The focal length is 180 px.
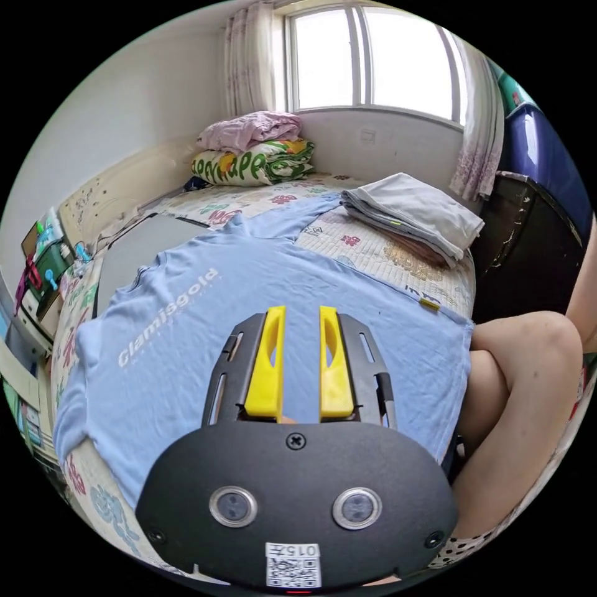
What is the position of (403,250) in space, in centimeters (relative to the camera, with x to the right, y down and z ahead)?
(27.9, -14.7, 42.1)

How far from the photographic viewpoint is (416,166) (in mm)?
776

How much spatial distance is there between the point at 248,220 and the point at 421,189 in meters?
0.635

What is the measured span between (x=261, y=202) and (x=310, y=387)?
81.1 centimetres

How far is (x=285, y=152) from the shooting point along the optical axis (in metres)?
0.943

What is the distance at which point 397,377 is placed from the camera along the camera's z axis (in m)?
0.202

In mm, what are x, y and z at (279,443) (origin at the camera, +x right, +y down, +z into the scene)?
(-7, 44, 44)

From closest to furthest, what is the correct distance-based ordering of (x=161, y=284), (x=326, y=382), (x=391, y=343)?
(x=326, y=382), (x=391, y=343), (x=161, y=284)

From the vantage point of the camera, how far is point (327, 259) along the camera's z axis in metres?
0.374

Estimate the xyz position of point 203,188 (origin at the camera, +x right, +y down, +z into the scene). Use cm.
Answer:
(-90.1, -105.5, 124.2)

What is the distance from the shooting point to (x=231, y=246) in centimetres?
41.0

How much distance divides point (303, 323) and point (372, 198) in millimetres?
481

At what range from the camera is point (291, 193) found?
32.05 inches

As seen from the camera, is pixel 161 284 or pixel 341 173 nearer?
pixel 161 284

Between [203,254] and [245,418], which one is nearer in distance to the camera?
[245,418]

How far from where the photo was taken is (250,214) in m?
0.616

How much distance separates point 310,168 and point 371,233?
3.678 feet

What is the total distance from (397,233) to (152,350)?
655 mm

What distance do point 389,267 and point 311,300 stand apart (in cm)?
22.3

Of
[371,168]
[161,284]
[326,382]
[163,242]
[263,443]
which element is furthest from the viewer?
[371,168]

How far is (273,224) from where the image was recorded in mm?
533

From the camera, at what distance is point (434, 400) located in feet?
0.570

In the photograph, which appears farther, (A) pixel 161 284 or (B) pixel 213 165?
(B) pixel 213 165
